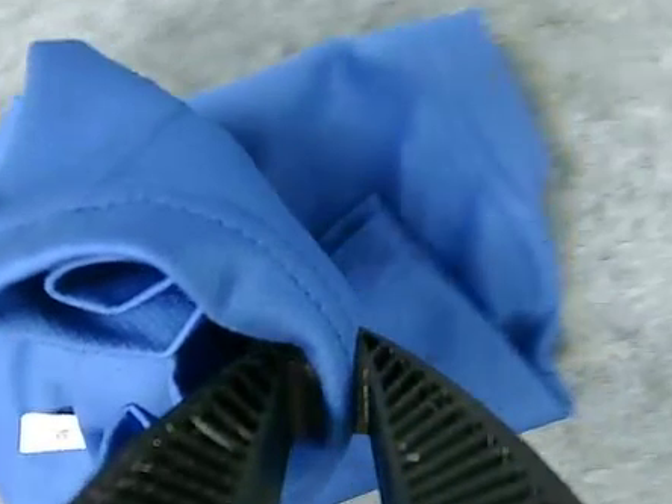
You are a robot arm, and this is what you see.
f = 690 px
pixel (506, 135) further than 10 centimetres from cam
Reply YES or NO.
YES
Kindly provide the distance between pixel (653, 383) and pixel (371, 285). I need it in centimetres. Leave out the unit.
11.8
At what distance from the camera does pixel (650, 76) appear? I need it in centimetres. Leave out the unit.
22.7
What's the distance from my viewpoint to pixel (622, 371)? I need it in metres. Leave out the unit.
0.239
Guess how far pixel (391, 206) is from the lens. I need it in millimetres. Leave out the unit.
196
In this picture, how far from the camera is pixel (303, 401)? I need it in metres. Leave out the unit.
0.125
